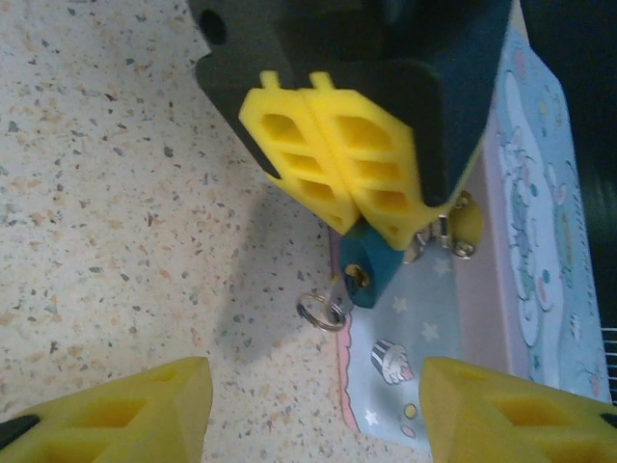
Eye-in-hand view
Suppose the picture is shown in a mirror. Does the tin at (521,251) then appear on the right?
no
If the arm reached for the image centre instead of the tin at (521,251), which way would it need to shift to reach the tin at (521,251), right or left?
right
